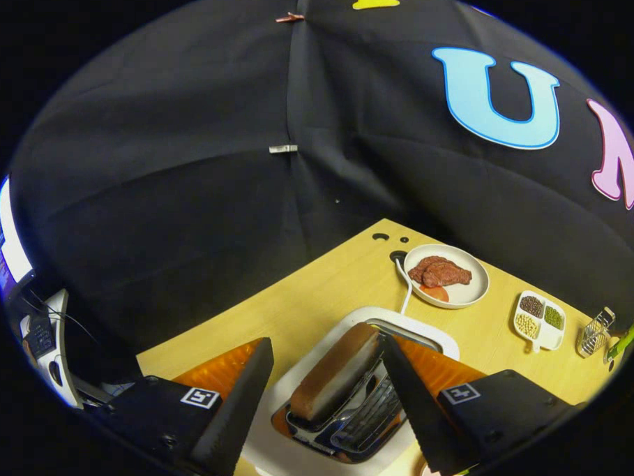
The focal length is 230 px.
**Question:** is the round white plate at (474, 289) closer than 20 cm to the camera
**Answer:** no

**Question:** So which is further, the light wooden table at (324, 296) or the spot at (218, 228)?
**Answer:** the spot at (218, 228)

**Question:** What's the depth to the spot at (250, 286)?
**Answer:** 88.2 cm

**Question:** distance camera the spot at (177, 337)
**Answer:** 32.2 cm

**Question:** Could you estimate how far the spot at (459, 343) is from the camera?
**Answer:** 29.6 cm

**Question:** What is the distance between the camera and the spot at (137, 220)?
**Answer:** 51.2 cm

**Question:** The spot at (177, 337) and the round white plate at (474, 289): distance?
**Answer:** 61.2 cm

